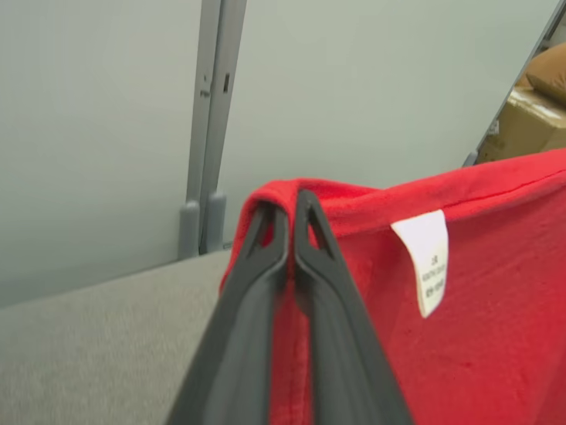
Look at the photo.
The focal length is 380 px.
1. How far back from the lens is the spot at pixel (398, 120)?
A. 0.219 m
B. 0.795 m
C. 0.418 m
B. 0.795 m
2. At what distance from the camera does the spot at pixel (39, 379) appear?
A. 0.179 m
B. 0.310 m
B. 0.310 m
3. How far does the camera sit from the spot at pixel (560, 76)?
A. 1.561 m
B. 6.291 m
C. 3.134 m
A. 1.561 m
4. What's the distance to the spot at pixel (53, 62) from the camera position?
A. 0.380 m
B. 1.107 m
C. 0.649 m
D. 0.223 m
A. 0.380 m
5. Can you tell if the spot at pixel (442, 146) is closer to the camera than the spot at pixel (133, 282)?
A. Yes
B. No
B. No
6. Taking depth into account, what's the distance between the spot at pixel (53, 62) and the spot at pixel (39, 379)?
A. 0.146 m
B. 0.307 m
B. 0.307 m
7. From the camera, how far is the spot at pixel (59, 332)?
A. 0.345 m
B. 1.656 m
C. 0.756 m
A. 0.345 m
